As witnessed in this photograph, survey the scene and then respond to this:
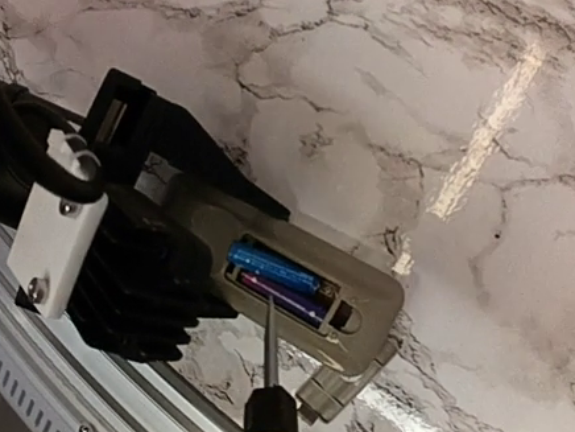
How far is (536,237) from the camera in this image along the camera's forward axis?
7.51 inches

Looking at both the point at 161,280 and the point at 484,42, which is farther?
the point at 484,42

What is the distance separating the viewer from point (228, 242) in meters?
0.209

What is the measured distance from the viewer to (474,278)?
0.653 feet

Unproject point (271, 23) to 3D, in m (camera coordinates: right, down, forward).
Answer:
(-0.008, -0.105, 0.234)

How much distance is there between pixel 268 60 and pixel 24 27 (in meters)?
0.216

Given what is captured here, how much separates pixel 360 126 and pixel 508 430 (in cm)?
16.6

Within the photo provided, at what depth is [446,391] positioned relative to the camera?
199mm

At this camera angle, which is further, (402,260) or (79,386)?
(79,386)

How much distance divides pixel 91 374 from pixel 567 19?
1.127 ft

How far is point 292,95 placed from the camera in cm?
22.9

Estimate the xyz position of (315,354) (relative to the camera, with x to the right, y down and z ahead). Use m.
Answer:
(0.013, 0.061, 0.195)

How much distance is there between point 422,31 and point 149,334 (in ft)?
0.630

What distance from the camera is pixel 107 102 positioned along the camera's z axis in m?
0.154

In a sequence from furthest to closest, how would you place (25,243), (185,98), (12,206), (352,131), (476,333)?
(185,98), (352,131), (476,333), (12,206), (25,243)

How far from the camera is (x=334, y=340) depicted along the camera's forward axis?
0.192 metres

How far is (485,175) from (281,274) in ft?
0.346

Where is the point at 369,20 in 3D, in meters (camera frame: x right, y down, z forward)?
(0.043, -0.100, 0.218)

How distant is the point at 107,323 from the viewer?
0.093 m

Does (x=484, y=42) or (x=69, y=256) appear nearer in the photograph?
(x=69, y=256)

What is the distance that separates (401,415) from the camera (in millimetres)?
205

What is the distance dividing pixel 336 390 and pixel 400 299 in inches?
2.41

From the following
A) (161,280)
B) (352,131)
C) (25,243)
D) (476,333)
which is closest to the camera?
(161,280)
